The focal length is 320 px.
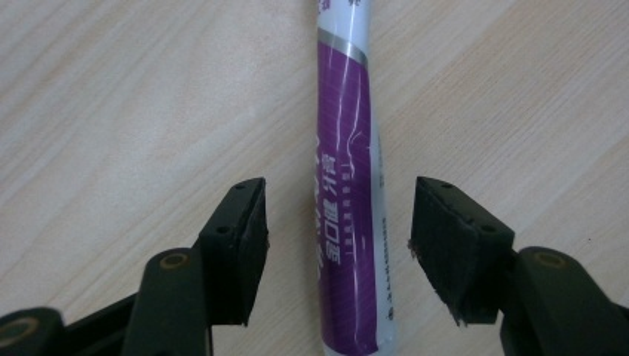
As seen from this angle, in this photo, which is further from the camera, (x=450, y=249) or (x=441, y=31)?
(x=441, y=31)

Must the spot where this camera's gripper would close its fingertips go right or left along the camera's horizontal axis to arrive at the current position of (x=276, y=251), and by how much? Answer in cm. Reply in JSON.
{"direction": "left", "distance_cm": 2.5}

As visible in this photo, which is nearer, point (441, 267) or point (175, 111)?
point (441, 267)

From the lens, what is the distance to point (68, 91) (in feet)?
0.401

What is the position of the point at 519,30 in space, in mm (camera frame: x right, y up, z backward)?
(88, 64, -137)

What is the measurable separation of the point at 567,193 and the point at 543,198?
12 millimetres

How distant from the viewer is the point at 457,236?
0.249 feet

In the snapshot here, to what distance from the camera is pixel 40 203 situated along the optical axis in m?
0.125

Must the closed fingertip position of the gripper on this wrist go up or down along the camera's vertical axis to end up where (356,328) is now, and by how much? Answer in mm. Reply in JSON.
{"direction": "down", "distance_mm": 45}

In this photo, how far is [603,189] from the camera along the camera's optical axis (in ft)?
0.488

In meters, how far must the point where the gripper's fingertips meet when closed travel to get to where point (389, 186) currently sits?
0.034

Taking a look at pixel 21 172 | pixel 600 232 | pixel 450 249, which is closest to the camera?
pixel 450 249

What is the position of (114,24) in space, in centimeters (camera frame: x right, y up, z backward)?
(-7.6, 5.9, -12.2)

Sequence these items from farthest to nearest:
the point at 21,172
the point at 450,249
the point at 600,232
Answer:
the point at 600,232 → the point at 21,172 → the point at 450,249

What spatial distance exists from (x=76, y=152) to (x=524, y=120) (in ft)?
0.615

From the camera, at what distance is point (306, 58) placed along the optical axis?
0.130 meters

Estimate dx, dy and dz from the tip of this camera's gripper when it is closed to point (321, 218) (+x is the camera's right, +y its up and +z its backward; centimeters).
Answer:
(-0.7, -0.6, 0.4)

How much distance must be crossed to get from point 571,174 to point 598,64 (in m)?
0.050

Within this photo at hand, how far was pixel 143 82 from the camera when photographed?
125 millimetres

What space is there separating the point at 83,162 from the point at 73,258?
0.129 ft

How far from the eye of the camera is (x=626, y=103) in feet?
0.477

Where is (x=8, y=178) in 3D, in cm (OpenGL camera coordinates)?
(-11.8, 0.0, -12.3)

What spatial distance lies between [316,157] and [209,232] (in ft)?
0.159

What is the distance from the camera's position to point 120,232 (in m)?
0.129

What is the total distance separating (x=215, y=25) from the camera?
125mm

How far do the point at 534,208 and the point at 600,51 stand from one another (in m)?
0.075

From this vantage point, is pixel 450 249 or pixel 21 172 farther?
pixel 21 172
